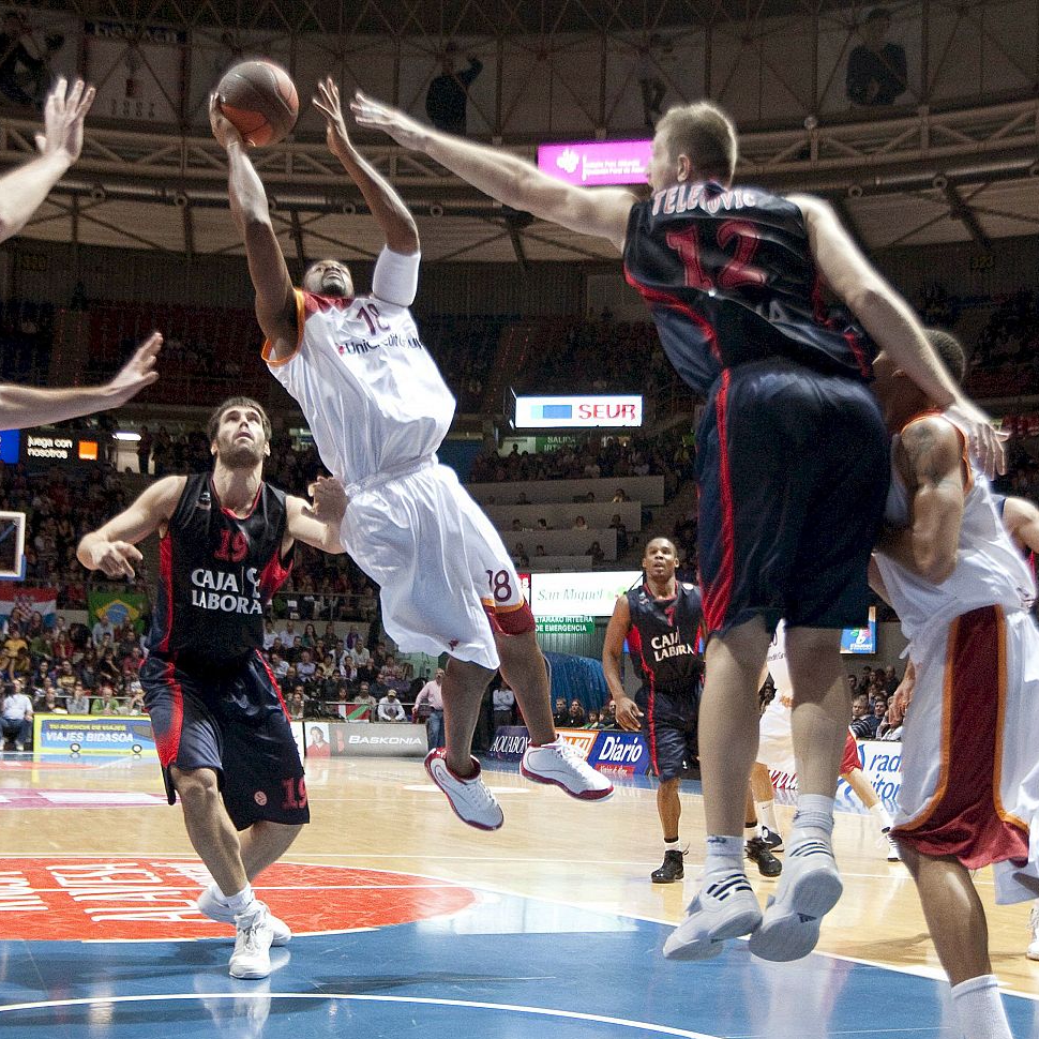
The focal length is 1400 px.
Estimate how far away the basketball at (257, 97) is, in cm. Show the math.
Opposite edges: (257, 59), (257, 147)
Physical size ≈ 30.8 cm
Apparent size = 147 - 59 = 88 px
Depth = focal length * physical size / apparent size = 1400 * 30.8 / 88 = 490.0 cm
